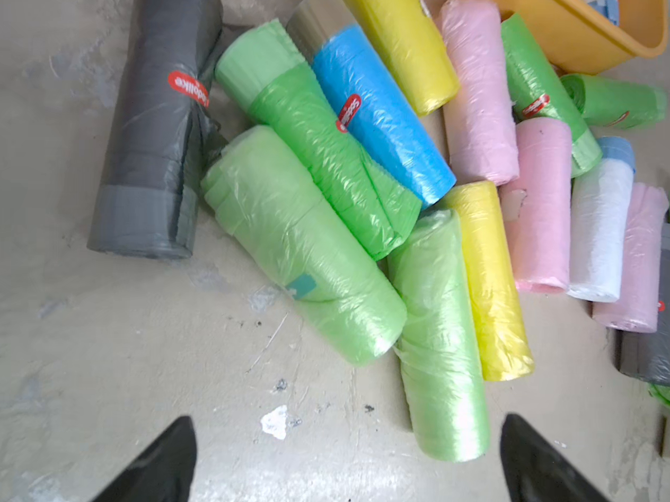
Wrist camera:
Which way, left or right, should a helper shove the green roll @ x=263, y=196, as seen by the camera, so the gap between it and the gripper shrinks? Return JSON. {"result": "right"}
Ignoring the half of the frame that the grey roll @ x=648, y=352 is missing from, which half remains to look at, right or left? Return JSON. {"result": "right"}
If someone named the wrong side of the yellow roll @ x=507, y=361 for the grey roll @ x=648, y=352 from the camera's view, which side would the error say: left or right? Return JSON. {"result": "left"}
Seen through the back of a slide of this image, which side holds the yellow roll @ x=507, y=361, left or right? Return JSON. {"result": "left"}
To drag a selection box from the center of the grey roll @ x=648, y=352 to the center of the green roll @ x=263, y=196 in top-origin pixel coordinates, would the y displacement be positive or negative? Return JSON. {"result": "negative"}
